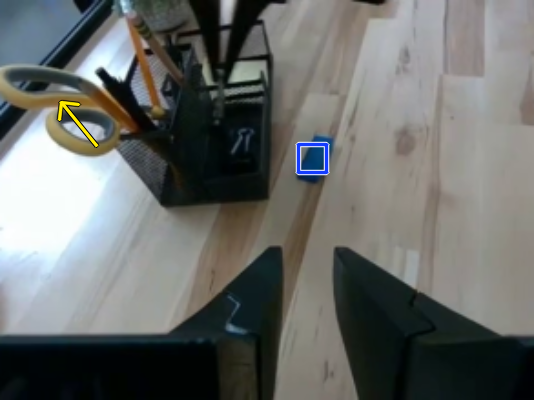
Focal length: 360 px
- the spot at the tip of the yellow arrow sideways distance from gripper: 14 centimeters left
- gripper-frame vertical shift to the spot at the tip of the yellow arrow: 4 centimeters up
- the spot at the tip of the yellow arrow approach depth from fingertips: 13 centimeters
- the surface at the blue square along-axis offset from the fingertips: 24 centimeters
